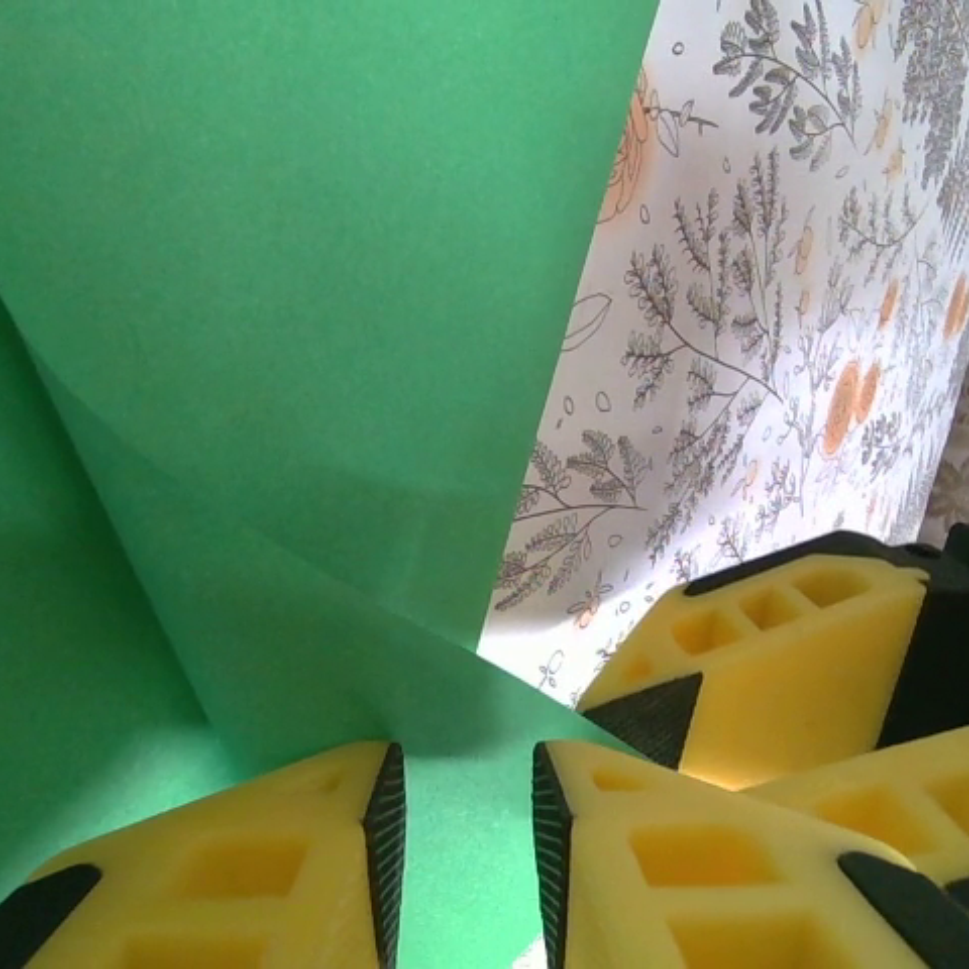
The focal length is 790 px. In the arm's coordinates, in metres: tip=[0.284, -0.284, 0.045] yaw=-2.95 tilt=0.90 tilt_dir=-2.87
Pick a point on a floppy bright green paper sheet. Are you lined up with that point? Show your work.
Floppy bright green paper sheet: pixel (283, 233)
Going straight down, the gripper lands at: (412, 741)
Gap right in the image ≈ 0.004 m
Gap up in the image ≈ 0.060 m
Image right, in the arm's axes = (cos(yaw), sin(yaw)) = (cos(-2.95), sin(-2.95)) = (-0.982, -0.190)
Image up, in the arm's axes = (-sin(yaw), cos(yaw)) = (0.190, -0.982)
Move = gap right · image right + gap up · image up = 0.004 · (-0.982, -0.190) + 0.060 · (0.190, -0.982) = (0.007, -0.060) m
Target = tip + move = (0.284, -0.284) + (0.007, -0.060) = (0.291, -0.344) m
Distance to move = √(0.007² + (-0.060)²) = 0.060 m
Lined up (within 0.02 m)? 0.060 ≥ 0.02, so no
